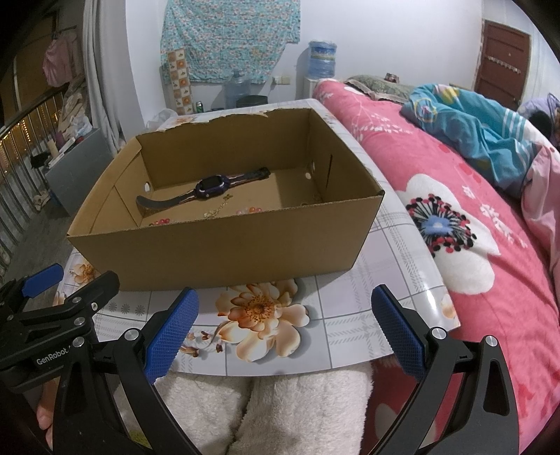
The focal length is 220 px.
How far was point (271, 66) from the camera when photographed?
1608mm

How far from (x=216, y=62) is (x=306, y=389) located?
2314 millimetres

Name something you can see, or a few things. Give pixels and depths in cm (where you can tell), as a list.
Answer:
- dark smartwatch (210, 187): 32.3 cm
- pink blanket (473, 245)
- open cardboard box (224, 252): 17.9 cm
- table (350, 315): 20.8 cm

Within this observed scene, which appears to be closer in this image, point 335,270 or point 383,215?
point 335,270

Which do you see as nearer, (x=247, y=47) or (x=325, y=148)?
(x=325, y=148)

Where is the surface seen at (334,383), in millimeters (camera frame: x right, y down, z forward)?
(45, 145, 164)

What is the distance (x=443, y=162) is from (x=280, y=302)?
46.5cm

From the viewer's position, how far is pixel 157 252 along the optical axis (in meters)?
0.165

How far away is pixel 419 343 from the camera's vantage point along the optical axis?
0.060 m

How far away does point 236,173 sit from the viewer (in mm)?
368

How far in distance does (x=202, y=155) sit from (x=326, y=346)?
0.333m

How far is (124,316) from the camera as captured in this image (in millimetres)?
196

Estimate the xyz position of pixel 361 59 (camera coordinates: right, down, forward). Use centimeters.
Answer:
(71.9, -166.1, 150.5)

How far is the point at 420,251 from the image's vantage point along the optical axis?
239 mm

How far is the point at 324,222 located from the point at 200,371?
0.187 meters

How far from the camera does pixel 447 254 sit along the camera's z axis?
0.753 ft

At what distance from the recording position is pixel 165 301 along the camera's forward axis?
216mm

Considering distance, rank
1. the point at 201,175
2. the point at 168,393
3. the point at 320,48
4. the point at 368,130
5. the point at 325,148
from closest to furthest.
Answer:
the point at 168,393, the point at 325,148, the point at 201,175, the point at 368,130, the point at 320,48
